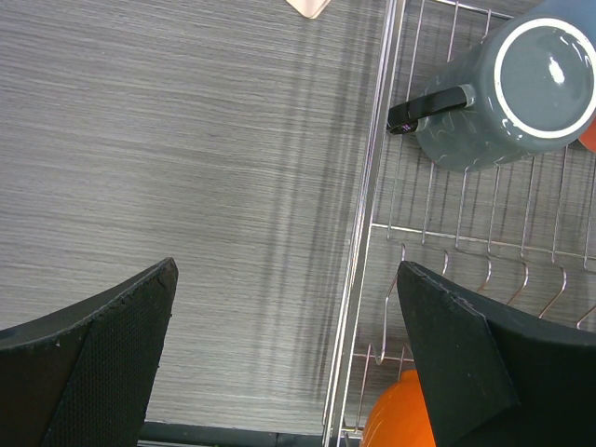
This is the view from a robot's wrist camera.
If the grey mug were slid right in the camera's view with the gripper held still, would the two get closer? no
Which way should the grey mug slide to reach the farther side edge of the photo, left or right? left
